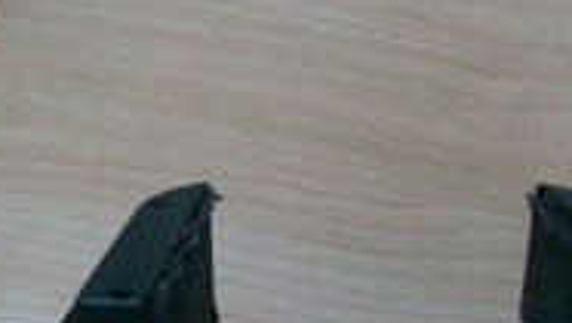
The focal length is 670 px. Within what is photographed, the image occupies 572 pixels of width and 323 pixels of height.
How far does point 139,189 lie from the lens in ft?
0.74

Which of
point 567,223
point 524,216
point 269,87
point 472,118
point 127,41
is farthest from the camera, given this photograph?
point 127,41

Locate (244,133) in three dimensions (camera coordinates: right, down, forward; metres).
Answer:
(-0.014, -0.010, 0.236)

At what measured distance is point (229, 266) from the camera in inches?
7.92

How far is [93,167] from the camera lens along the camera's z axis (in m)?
0.23

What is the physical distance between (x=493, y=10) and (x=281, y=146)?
0.347ft

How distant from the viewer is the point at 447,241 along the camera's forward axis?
0.20 m

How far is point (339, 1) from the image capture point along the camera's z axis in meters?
0.28

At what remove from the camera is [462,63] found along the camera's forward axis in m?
0.25

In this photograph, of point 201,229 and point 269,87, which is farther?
point 269,87

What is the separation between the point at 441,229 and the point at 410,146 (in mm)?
35

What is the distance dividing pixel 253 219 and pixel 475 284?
0.231 ft

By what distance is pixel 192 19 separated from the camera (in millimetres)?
282

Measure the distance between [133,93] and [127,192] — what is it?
0.05 m

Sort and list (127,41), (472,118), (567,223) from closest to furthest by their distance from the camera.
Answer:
(567,223), (472,118), (127,41)

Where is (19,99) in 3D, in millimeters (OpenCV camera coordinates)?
(-102, -23, 261)

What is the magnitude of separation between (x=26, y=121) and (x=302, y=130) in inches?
4.11

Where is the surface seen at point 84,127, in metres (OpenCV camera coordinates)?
(-0.073, -0.012, 0.247)

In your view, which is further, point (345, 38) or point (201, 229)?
point (345, 38)

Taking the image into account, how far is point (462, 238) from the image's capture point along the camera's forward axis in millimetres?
198

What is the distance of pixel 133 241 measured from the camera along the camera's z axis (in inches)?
3.34

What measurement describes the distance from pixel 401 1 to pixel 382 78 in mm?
47
